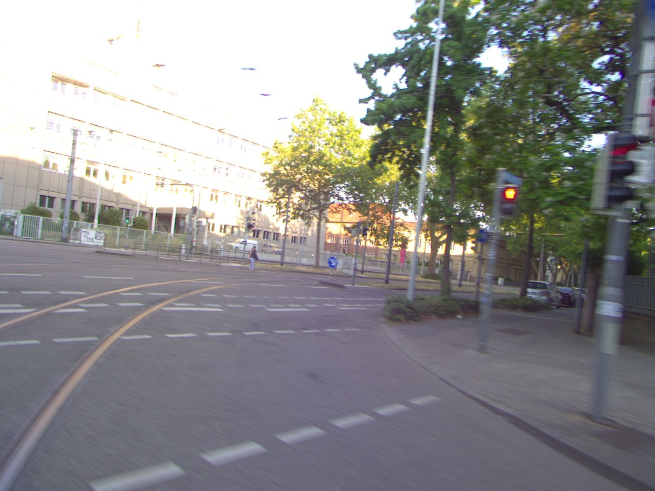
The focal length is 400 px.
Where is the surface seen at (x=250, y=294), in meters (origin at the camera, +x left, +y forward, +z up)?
(2.70, 13.87, -1.64)

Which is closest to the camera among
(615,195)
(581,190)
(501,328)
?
(615,195)

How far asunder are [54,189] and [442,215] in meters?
51.2

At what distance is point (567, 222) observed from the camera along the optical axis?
35.5 ft

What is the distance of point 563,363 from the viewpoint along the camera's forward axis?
801cm

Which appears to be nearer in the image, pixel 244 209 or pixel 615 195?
pixel 615 195

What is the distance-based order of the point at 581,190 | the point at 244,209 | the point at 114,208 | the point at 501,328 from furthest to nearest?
the point at 244,209 > the point at 114,208 > the point at 501,328 > the point at 581,190

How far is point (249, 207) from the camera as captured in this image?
72593 millimetres

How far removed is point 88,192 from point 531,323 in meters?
54.1

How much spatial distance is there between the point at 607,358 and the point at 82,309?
330 inches

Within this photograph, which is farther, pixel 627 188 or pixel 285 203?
pixel 285 203

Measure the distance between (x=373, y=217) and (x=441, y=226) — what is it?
31472 mm

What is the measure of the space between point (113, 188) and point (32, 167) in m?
9.56

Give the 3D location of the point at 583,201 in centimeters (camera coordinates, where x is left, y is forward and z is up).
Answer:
(-647, 1069, 106)

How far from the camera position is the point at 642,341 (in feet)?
35.0

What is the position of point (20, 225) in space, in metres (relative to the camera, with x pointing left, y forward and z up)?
(26.22, 33.03, 1.63)

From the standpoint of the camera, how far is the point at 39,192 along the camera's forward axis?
47.4 metres

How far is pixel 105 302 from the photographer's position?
854 cm

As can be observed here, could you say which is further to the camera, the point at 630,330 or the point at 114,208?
the point at 114,208

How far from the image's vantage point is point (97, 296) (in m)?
9.27

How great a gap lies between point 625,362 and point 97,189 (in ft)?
190

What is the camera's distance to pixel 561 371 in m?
7.33

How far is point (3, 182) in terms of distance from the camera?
44743mm
